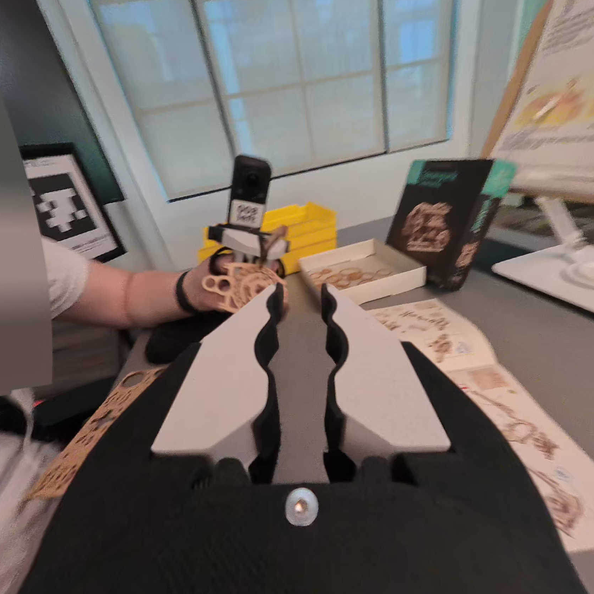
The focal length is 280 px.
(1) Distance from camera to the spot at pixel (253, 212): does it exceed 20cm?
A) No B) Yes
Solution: B)
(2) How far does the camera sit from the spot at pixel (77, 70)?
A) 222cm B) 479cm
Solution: A)
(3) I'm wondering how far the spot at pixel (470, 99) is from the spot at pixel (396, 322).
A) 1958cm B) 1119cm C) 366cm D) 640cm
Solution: C)
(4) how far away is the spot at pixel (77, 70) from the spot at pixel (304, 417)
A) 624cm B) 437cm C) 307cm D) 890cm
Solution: C)
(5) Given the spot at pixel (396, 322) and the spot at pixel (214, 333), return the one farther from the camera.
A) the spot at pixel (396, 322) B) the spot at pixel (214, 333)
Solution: A)
